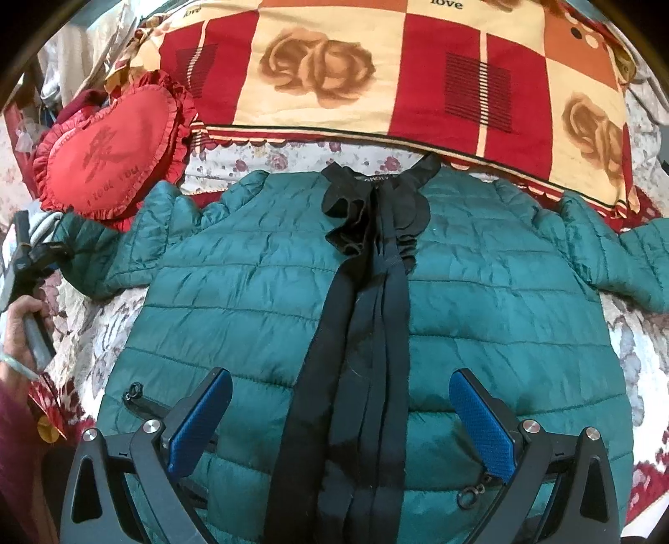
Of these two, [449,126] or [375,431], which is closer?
[375,431]

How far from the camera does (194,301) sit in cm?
19.6

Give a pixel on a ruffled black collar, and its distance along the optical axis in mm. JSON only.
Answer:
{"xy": [376, 217], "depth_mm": 223}

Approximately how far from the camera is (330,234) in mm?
203

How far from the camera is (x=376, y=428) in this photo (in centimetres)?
12.0

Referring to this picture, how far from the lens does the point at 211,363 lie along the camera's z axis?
0.158 m

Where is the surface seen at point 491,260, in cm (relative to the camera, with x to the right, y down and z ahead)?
(13.0, -2.9, 18.6)

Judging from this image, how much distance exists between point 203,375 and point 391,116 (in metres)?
0.389

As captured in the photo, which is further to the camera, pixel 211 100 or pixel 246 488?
pixel 211 100

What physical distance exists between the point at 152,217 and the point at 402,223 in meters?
0.301

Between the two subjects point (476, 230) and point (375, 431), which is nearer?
point (375, 431)

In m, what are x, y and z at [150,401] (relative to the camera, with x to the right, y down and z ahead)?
(-0.142, 0.081, 0.147)

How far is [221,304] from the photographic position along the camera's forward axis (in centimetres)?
18.8

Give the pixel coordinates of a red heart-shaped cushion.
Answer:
(112, 158)

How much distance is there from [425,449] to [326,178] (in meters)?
0.334

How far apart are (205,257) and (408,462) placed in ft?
0.787

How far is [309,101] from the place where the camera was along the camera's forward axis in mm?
322

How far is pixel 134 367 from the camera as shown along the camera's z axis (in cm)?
16.6

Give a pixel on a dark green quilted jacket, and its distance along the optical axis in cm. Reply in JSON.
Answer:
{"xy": [259, 293], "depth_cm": 18.9}

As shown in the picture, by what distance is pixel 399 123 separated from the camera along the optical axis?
305 millimetres
